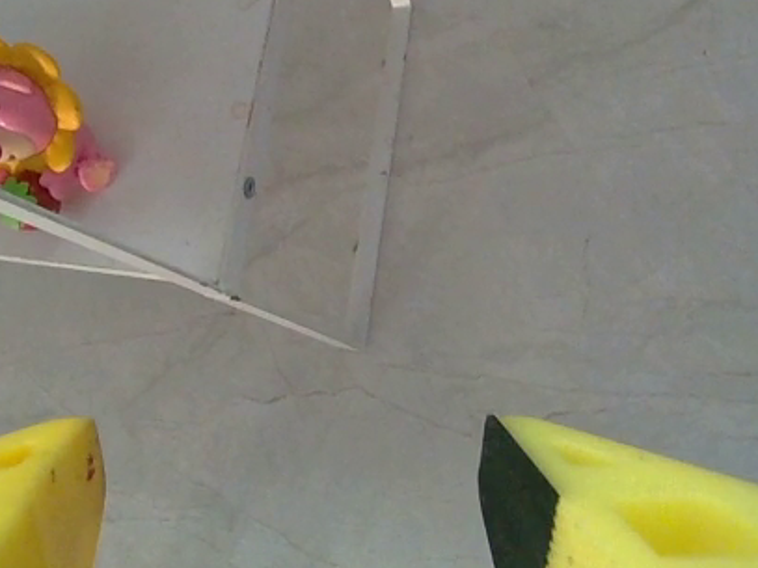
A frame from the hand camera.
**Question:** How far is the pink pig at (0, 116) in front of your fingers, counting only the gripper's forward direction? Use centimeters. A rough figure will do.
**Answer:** 15 cm

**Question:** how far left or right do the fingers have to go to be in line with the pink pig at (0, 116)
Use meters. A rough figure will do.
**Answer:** 0.09 m left

